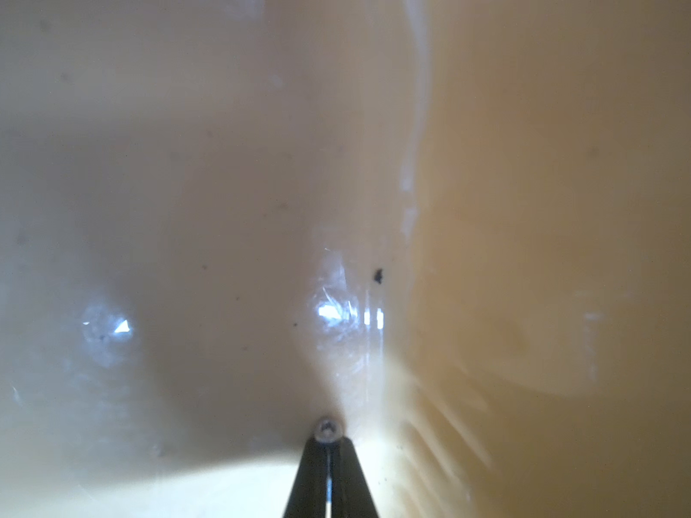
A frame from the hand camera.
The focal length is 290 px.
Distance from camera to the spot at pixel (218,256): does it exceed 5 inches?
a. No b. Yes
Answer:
a. No
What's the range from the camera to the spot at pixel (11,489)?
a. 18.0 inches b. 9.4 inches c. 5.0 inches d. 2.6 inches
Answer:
d. 2.6 inches
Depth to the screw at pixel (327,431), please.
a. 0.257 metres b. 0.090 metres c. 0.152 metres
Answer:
b. 0.090 metres
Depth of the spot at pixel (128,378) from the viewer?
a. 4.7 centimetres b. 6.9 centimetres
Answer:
b. 6.9 centimetres
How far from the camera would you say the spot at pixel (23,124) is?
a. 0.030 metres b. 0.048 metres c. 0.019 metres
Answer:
b. 0.048 metres
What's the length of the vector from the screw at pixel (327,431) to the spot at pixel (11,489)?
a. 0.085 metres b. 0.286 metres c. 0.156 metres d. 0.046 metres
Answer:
a. 0.085 metres
